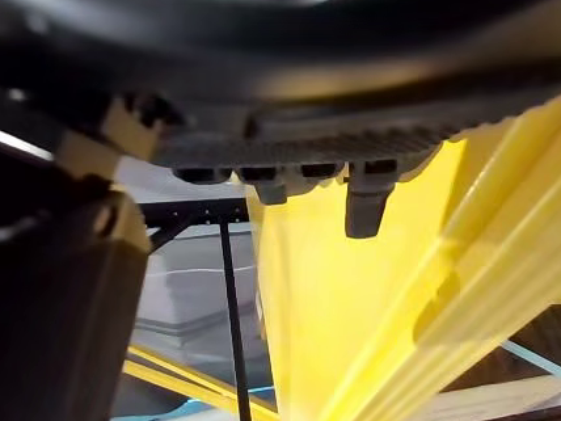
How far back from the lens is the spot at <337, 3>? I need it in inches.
The spot at <337, 3> sits about 1.9 in away.
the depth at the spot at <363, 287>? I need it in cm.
20.9 cm from the camera.
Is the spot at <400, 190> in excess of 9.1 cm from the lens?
Yes
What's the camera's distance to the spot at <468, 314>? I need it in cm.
Looks like 15.3 cm.
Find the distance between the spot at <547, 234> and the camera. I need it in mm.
The spot at <547, 234> sits about 121 mm away.
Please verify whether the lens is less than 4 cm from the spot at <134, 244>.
No
